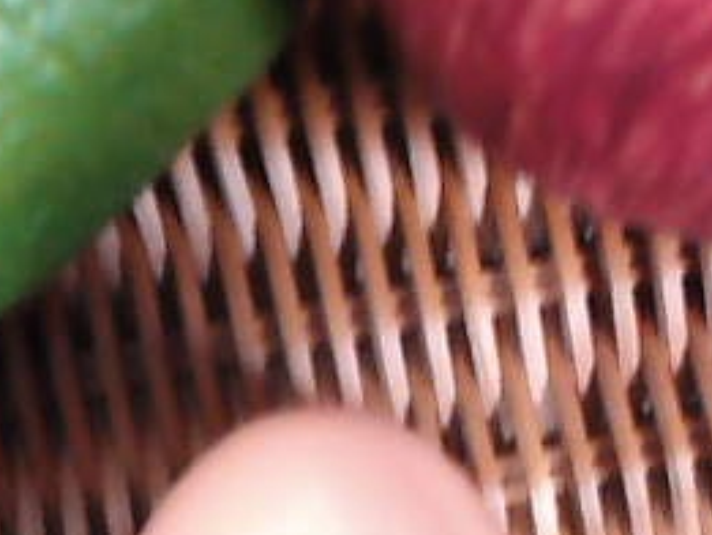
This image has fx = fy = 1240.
### How far is pixel 34,356 from where the picture was taken? Answer in cm.
Pixel 34,356 lies at roughly 14.2 cm from the camera.

### Does pixel 137,465 appear deeper in the image than pixel 489,511?
Yes.

### Let me know the depth of pixel 710,356. Answer in cm.
Measured from the camera, pixel 710,356 is 14.0 cm away.

### Work out how much farther pixel 675,378 lies from the camera than pixel 656,165 does. Answer in cm.
Subtracting the depth of pixel 656,165 from that of pixel 675,378 gives 5.2 cm.

### Say whether pixel 541,206 is located less than 6.2 cm from the camera that shot this.
No.

### What is the distance between pixel 675,378 and pixel 34,356, measured point to point? Answer in cm.
Between pixel 675,378 and pixel 34,356, the distance is 7.4 cm.

